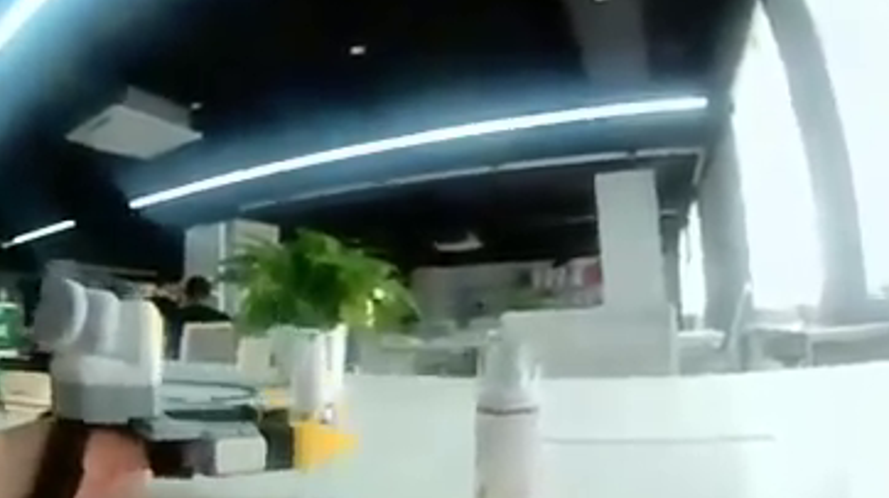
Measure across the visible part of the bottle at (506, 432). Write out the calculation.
Real size ≈ 3.2 cm
Opposite edges: (477, 432), (539, 432)
Apparent size = 539 - 477 = 62 px
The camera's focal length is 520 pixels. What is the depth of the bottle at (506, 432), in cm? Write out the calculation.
Distance = focal length * real size / apparent size = 520 * 3.2 / 62 = 26.8 cm
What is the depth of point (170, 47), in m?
2.969
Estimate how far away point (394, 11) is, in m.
2.785
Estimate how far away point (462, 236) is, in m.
5.453
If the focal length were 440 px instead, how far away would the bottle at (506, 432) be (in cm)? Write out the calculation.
Distance = focal length * real size / apparent size = 440 * 3.2 / 62 = 22.7 cm
